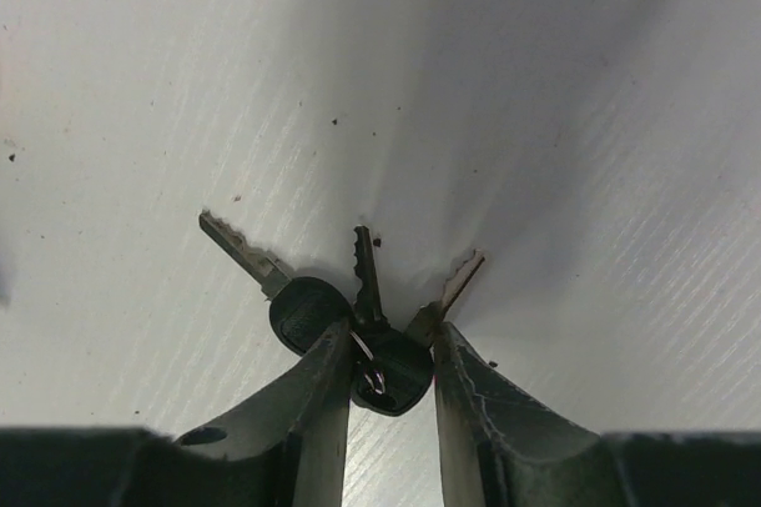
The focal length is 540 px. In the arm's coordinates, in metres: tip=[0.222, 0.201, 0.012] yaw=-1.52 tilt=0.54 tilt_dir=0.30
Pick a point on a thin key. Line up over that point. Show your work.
Thin key: at (432, 314)
Where the gripper would land: (393, 327)
Error right in the image: about 0.010 m
Error up in the image: about 0.003 m
Image right, in the arm's axes = (cos(yaw), sin(yaw)) = (cos(-1.52), sin(-1.52)) = (0.051, -0.999)
Image up, in the arm's axes = (-sin(yaw), cos(yaw)) = (0.999, 0.051)
Move = error right * image right + error up * image up = 0.010 * (0.051, -0.999) + 0.003 * (0.999, 0.051) = (0.004, -0.010) m
Goal = tip + move = (0.222, 0.201) + (0.004, -0.010) = (0.226, 0.191) m
Length of the move = sqrt(0.004^2 + (-0.010)^2) = 0.011 m
Lined up to begin with (within 0.02 m)? 0.011 < 0.02, so yes
